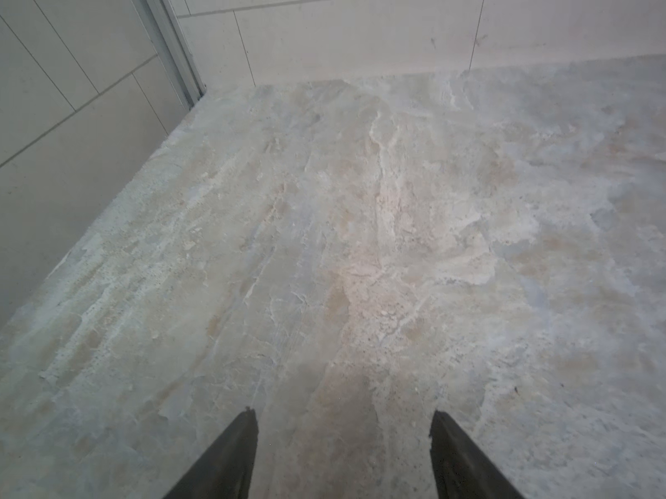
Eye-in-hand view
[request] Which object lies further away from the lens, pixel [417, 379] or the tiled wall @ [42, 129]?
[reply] the tiled wall @ [42, 129]
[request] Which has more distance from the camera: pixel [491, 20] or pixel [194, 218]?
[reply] pixel [491, 20]
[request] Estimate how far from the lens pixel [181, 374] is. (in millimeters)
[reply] 154 millimetres
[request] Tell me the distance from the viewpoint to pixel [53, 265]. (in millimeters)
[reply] 276 millimetres
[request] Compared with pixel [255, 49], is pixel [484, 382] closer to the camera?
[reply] yes
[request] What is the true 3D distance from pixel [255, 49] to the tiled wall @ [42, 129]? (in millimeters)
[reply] 265 millimetres
